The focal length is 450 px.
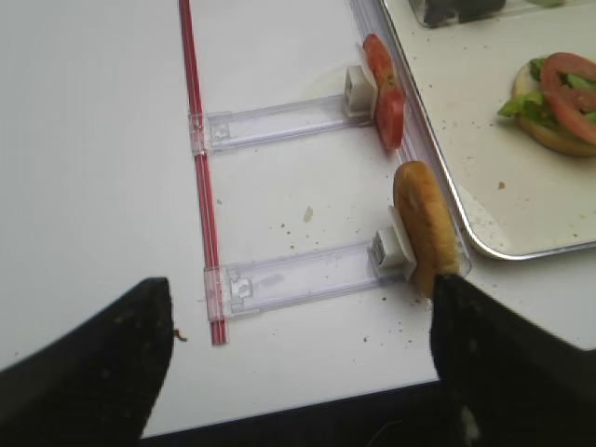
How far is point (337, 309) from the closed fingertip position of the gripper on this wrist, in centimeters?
20.8

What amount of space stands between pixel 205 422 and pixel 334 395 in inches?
3.33

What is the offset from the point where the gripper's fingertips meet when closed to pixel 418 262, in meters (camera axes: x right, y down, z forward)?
(0.074, 0.010, 0.165)

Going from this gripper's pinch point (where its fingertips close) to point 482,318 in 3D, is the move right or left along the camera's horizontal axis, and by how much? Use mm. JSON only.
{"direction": "right", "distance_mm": 36}

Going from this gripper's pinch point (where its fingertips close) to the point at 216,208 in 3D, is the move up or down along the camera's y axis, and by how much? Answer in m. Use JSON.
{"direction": "up", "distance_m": 0.023}

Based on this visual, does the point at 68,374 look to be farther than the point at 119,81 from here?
No

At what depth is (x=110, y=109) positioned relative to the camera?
1.329 feet

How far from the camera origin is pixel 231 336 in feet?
1.039

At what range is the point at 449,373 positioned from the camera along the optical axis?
0.355 feet

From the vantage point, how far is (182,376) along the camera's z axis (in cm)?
30.7

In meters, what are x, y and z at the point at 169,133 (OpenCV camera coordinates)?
(-0.111, -0.058, 0.392)

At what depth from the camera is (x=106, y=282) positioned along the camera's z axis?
33.7cm

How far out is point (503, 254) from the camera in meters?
0.310

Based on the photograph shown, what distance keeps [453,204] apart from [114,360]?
30.5 cm

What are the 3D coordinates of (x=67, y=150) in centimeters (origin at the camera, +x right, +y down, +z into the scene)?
(-19.5, -4.3, 38.8)

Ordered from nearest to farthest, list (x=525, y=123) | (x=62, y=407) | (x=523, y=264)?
(x=62, y=407) → (x=523, y=264) → (x=525, y=123)

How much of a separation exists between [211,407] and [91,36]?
35.6 cm

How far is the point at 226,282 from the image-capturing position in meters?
0.333

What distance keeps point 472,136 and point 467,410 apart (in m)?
0.313

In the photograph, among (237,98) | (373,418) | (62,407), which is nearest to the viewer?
(62,407)

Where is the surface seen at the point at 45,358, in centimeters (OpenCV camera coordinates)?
(-4.3, 2.7, 7.8)

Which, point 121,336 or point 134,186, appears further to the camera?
point 134,186

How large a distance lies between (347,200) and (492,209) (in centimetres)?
10.9

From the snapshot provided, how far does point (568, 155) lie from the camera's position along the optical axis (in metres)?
0.364

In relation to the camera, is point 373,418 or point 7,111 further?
point 7,111

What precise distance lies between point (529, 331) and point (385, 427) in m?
0.239

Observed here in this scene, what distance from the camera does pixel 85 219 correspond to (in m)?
0.360
